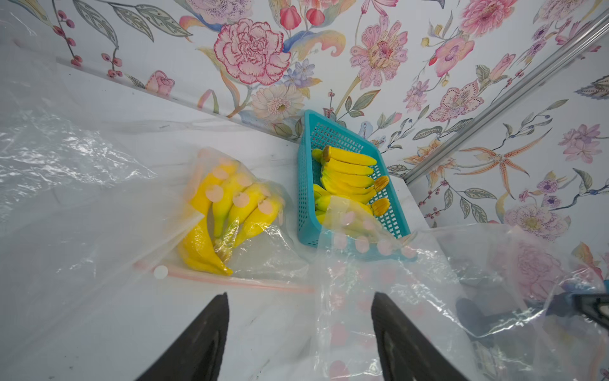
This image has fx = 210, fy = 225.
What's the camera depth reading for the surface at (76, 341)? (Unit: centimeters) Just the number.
22.0
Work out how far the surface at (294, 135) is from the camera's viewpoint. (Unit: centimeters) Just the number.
65.3
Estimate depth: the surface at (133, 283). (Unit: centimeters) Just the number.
26.7
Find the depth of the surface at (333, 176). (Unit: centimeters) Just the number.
55.1
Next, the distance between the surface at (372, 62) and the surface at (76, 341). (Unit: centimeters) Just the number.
67.5
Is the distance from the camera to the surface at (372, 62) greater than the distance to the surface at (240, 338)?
Yep
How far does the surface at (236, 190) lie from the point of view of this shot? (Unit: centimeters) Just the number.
32.6
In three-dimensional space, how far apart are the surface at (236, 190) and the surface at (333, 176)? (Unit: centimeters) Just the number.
29.1
